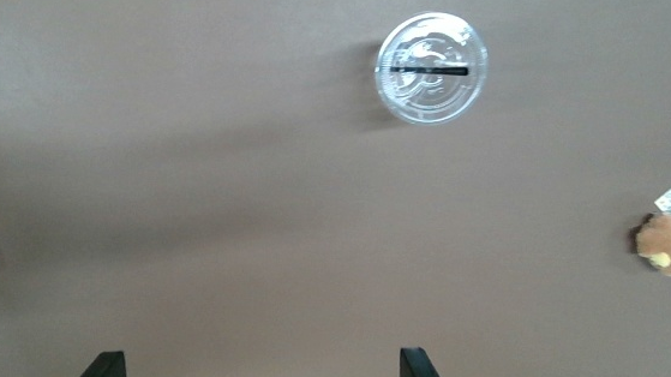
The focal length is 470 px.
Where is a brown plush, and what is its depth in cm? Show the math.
Position in the image: (655, 239)
Endpoints: (655, 215), (655, 268)
Apparent size = 268 - 215 = 53 px
True size ≈ 6.7 cm
Depth = focal length × true size / apparent size = 470 × 6.7 / 53 = 59.4 cm
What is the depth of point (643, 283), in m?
0.608
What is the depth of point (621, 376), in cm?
64.5
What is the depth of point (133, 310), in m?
0.636
